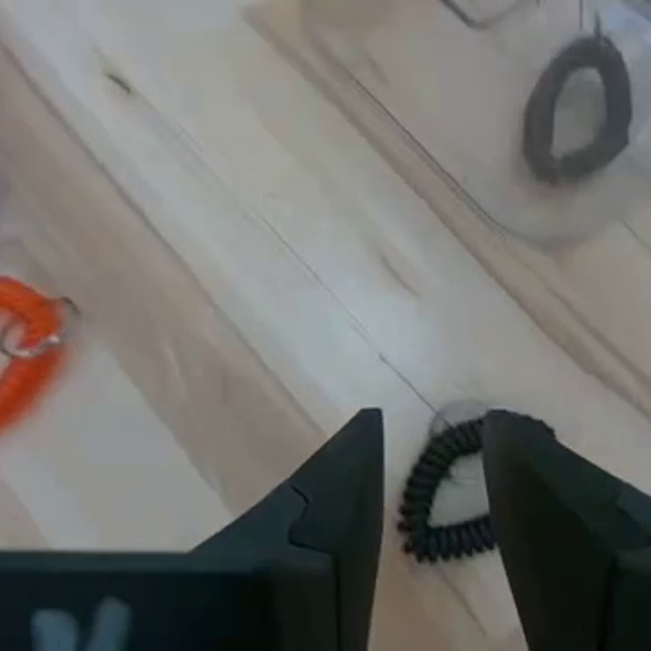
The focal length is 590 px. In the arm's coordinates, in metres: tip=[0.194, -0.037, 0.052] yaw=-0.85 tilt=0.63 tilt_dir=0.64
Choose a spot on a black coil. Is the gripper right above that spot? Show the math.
Black coil: at (451, 492)
Spot straight below the gripper: (399, 452)
Gap right in the picture ≈ 0.016 m
Gap up in the picture ≈ -0.011 m
Picture right, in the arm's axes = (cos(yaw), sin(yaw)) = (cos(-0.85), sin(-0.85)) = (0.660, -0.751)
Picture up, in the arm's axes = (-sin(yaw), cos(yaw)) = (0.751, 0.660)
Move = gap right · picture right + gap up · picture up = 0.016 · (0.660, -0.751) + (-0.011) · (0.751, 0.660) = (0.002, -0.019) m
Goal = tip + move = (0.194, -0.037) + (0.002, -0.019) = (0.196, -0.056) m
Distance to move = √(0.002² + (-0.019)²) = 0.019 m
Lined up (within 0.02 m)? 0.019 < 0.02, so yes
